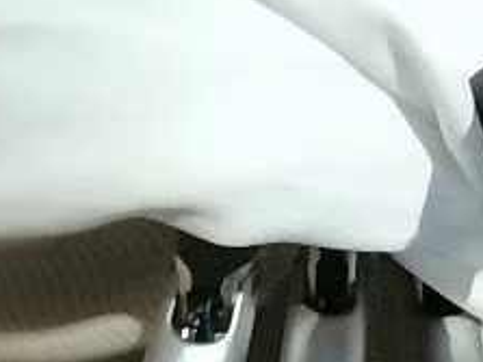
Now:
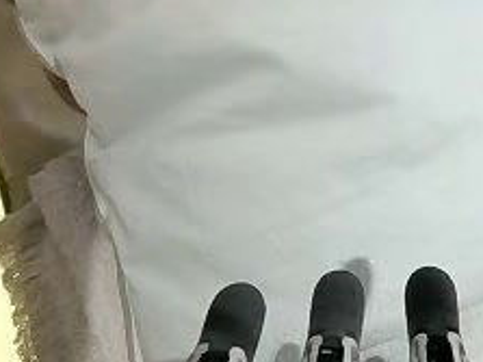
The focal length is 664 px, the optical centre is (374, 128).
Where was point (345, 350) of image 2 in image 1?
on the gripper
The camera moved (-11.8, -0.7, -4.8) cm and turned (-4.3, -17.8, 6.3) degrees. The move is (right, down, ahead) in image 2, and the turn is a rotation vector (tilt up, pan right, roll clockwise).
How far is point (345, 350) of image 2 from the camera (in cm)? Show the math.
In image 1: it moves with the camera, so can't triangulate
Depth by eye ≈ 11.3 cm
